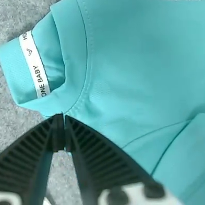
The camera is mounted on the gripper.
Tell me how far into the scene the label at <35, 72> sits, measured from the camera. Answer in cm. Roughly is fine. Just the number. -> 17
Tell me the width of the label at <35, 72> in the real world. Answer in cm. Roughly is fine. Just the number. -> 1
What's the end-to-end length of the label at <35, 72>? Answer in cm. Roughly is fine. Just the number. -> 5
